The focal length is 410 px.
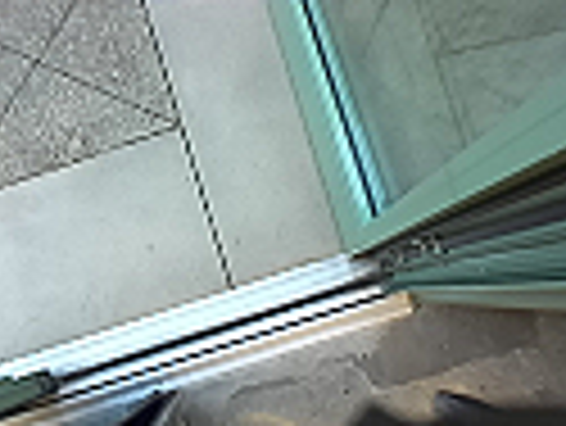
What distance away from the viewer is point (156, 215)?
110.7 centimetres

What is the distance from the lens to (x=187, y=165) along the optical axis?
112.6 cm

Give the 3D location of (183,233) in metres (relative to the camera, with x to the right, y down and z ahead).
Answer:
(-0.272, 0.056, 1.099)

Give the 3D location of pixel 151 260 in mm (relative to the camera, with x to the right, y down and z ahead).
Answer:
(-357, 129, 1091)

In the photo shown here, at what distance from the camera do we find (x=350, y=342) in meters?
0.923

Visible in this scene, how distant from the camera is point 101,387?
102.8 cm

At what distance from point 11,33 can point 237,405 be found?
1.248m

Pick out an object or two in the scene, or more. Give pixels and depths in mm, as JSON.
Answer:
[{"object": "sill", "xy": [160, 328], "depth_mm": 1069}]

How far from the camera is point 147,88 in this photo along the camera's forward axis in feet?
3.827

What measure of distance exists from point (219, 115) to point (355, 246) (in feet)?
1.760

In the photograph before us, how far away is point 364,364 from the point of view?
902 millimetres

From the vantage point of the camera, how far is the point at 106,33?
120.7cm

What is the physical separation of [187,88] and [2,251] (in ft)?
2.305

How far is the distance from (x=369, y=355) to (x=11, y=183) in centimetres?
107.4

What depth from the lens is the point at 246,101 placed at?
3.870 ft
